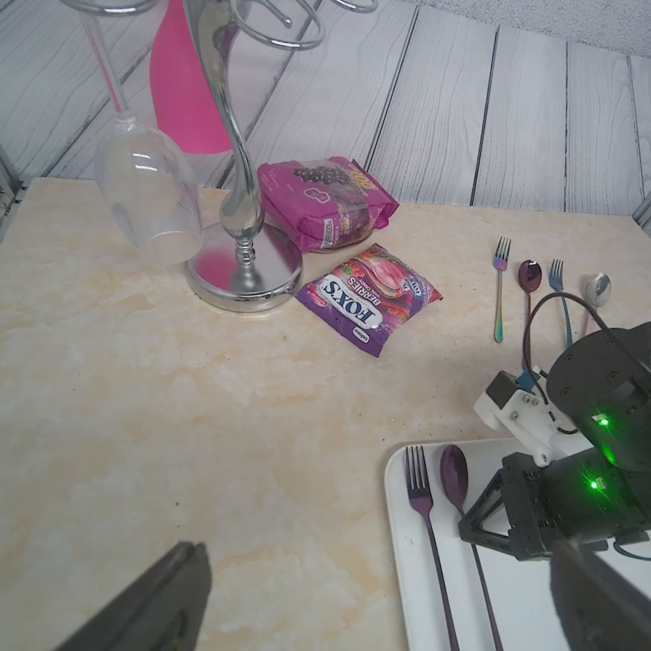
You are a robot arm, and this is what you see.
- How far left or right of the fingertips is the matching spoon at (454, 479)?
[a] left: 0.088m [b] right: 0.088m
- b
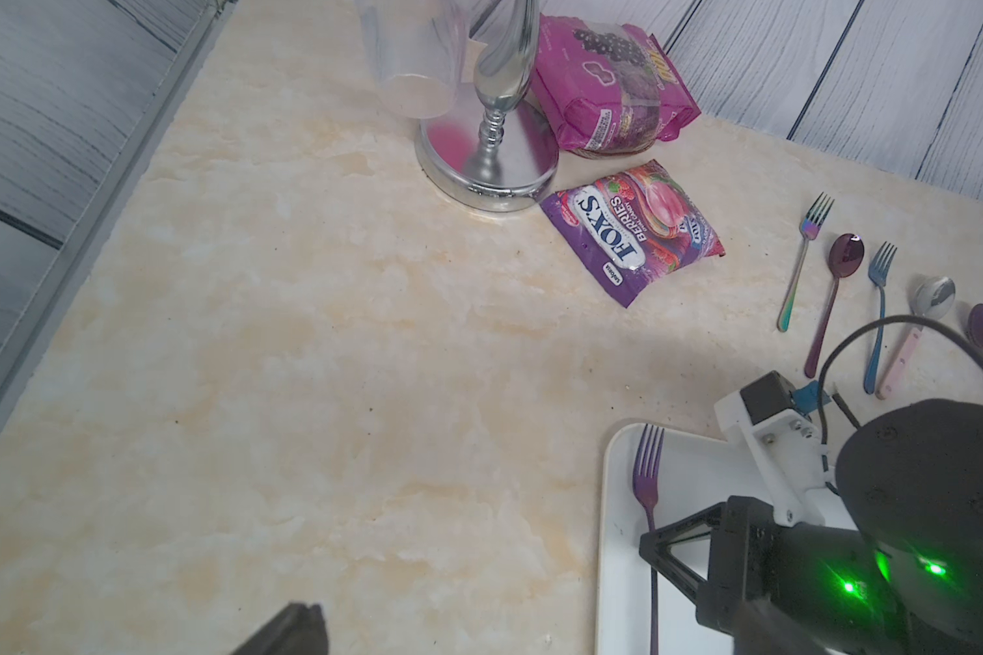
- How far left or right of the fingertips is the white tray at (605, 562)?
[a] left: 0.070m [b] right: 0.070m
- b
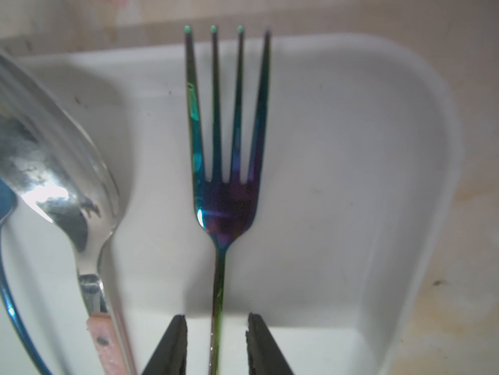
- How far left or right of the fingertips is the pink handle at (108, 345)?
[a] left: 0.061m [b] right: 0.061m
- a
